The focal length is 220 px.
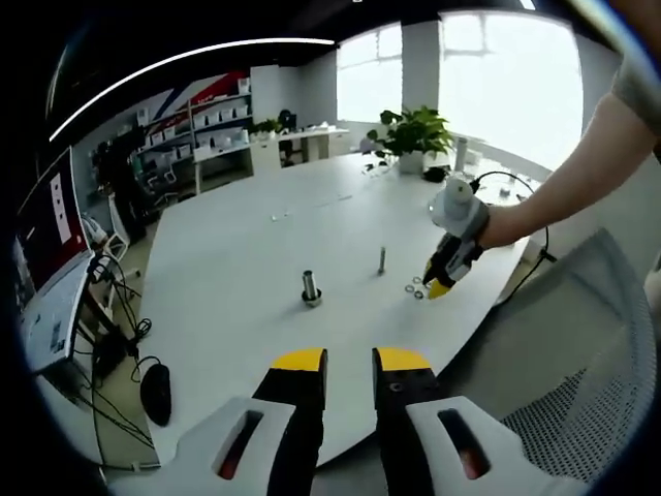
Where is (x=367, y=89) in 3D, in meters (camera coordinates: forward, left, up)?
(3.113, -0.386, 2.907)

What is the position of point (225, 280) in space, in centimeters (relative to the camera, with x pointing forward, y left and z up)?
(42.7, 26.3, -6.2)

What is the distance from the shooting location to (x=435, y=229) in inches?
22.61

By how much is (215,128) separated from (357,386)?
5795 millimetres

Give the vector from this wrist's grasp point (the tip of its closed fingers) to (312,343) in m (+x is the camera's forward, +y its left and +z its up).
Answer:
(0.188, 0.048, -0.090)

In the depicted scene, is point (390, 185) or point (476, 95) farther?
point (476, 95)

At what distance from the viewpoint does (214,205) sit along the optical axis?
30.77 inches

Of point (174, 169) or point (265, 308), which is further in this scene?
point (174, 169)

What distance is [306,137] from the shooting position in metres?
3.292

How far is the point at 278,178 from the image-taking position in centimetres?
99.8

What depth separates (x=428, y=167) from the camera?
40.08 inches

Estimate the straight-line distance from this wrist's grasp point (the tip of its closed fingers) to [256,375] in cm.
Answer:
22.9

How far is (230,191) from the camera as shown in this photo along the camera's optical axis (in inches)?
35.63

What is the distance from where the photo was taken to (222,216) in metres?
0.687

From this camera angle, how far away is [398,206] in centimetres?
69.8

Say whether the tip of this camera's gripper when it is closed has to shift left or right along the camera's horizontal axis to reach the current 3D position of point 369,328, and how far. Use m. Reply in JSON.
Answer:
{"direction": "right", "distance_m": 0.040}

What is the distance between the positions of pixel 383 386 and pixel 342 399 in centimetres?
22.1

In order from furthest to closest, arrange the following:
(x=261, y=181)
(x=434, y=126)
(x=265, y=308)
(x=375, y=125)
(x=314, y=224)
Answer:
(x=375, y=125) > (x=261, y=181) > (x=434, y=126) > (x=314, y=224) > (x=265, y=308)

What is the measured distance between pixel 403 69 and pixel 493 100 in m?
1.269

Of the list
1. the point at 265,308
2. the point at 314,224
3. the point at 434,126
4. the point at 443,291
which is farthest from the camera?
the point at 434,126

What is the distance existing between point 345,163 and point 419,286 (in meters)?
0.961

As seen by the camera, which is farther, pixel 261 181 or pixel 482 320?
pixel 261 181

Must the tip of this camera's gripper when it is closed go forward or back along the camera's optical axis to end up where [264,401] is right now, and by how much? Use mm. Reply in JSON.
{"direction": "back", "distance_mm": 65}

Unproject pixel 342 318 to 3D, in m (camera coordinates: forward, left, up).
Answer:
(0.351, 0.005, -0.110)

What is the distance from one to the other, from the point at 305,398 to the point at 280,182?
3.266ft

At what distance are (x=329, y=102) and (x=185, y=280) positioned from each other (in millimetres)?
4889

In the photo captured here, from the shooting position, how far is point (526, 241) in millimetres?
527
